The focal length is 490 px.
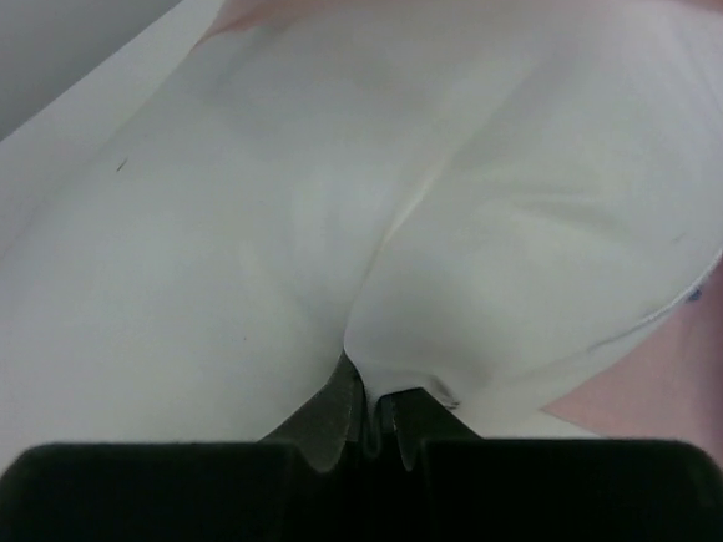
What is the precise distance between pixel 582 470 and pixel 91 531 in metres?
0.031

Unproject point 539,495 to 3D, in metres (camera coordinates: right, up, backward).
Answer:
(0.011, -0.014, -0.029)

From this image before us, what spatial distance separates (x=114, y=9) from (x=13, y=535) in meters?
0.712

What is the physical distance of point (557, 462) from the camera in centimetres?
3.0

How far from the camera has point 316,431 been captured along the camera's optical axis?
0.081 m

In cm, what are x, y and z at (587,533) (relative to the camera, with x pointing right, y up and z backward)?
(1.3, -1.6, -2.7)

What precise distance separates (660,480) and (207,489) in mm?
29

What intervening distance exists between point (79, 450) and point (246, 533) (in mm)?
13

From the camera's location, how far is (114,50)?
620 mm

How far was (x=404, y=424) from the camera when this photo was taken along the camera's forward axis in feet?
0.274

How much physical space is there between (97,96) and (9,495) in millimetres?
583

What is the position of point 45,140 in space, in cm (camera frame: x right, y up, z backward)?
(-32.4, 13.4, -50.2)

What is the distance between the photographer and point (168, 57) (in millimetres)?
519

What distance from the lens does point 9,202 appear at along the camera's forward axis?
472 millimetres

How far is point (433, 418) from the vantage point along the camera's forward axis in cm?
8.7

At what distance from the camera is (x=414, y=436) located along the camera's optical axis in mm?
78

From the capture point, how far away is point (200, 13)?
543mm

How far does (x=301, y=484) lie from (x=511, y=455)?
0.018 meters
